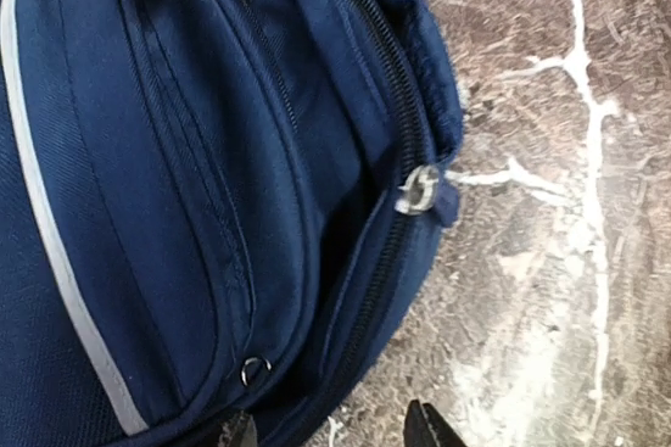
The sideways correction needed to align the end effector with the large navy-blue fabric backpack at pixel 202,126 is 3.8 cm to the left.
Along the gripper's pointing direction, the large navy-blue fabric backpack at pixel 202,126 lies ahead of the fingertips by 5.8 cm.
